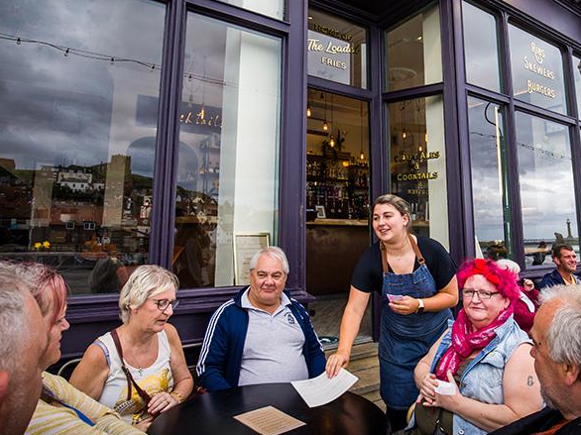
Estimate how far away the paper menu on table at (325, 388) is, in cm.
220.9
